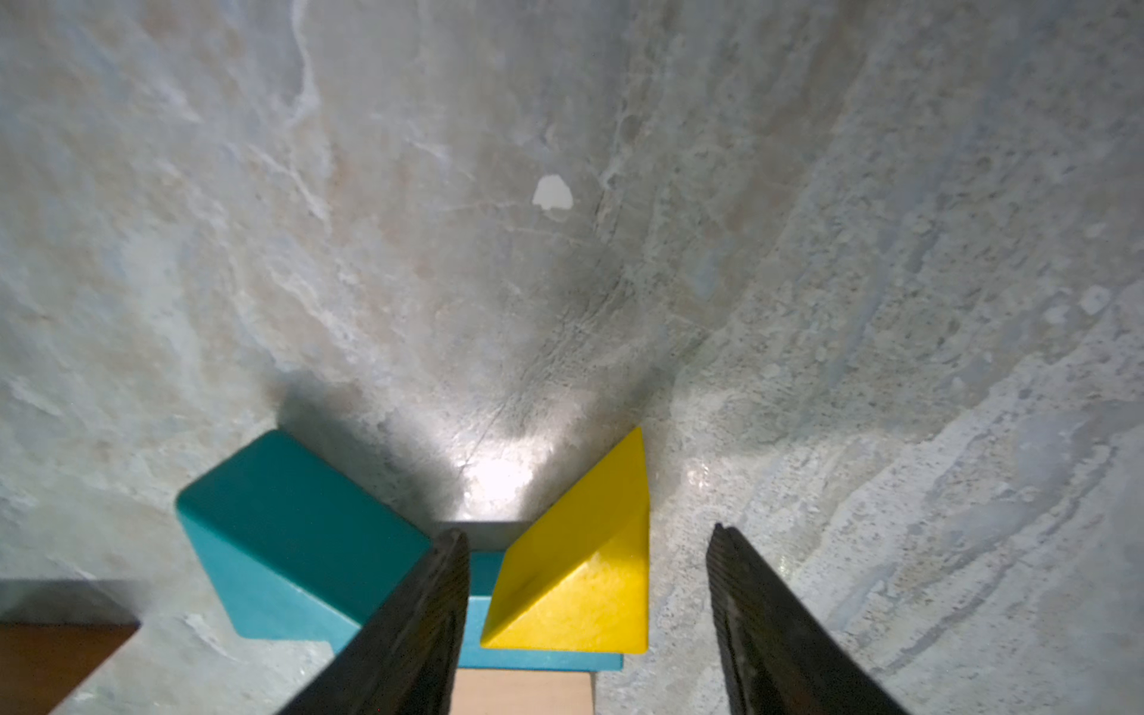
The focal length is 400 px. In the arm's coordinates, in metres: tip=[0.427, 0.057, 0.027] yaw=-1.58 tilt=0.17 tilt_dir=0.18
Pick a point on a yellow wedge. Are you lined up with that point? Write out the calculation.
Yellow wedge: at (575, 569)
Going straight down, the gripper lands at: (583, 582)
Gap right in the picture ≈ -0.001 m
Gap up in the picture ≈ 0.009 m
Picture right, in the arm's axes = (cos(yaw), sin(yaw)) = (cos(-1.58), sin(-1.58)) = (-0.009, -1.000)
Picture up, in the arm's axes = (-sin(yaw), cos(yaw)) = (1.000, -0.009)
Move = gap right · picture right + gap up · picture up = -0.001 · (-0.009, -1.000) + 0.009 · (1.000, -0.009) = (0.009, 0.001) m
New position = tip + move = (0.427, 0.057) + (0.009, 0.001) = (0.436, 0.058) m
Length of the move = √(0.009² + 0.001²) = 0.009 m
Lined up (within 0.02 m)? 0.009 < 0.02, so yes
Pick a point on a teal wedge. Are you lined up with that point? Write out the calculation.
Teal wedge: at (291, 532)
Going straight down, the gripper lands at: (583, 582)
Gap right in the picture ≈ -0.069 m
Gap up in the picture ≈ 0.011 m
Picture right, in the arm's axes = (cos(yaw), sin(yaw)) = (cos(-1.58), sin(-1.58)) = (-0.009, -1.000)
Picture up, in the arm's axes = (-sin(yaw), cos(yaw)) = (1.000, -0.009)
Move = gap right · picture right + gap up · picture up = -0.069 · (-0.009, -1.000) + 0.011 · (1.000, -0.009) = (0.012, 0.069) m
New position = tip + move = (0.427, 0.057) + (0.012, 0.069) = (0.439, 0.126) m
Length of the move = √(0.012² + 0.069²) = 0.070 m
Lined up (within 0.02 m)? 0.070 ≥ 0.02, so no
